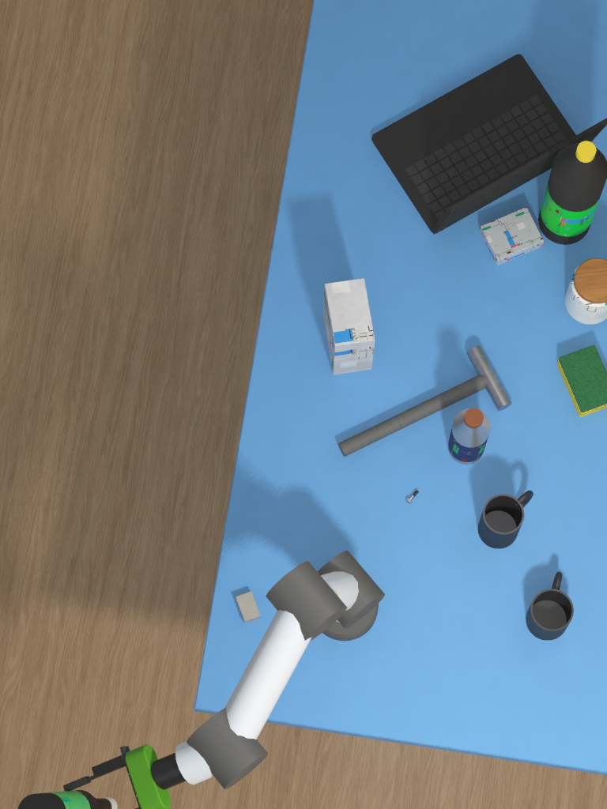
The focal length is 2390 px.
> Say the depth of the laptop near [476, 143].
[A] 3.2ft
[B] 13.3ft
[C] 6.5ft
[B] 13.3ft
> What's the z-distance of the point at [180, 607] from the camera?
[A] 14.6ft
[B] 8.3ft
[A] 14.6ft
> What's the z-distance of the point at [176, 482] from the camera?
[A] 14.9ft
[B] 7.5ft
[A] 14.9ft
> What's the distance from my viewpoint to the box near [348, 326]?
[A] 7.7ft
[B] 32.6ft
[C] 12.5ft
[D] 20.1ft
[C] 12.5ft
